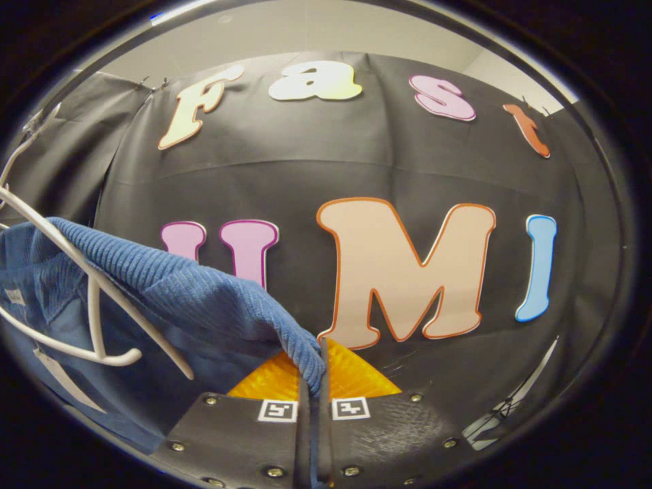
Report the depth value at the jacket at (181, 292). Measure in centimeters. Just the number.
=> 9.1
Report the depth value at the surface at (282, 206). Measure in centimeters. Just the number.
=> 36.2
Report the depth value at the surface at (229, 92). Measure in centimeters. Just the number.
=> 44.5
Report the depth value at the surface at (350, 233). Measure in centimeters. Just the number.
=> 32.6
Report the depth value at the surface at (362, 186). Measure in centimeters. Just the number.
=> 35.4
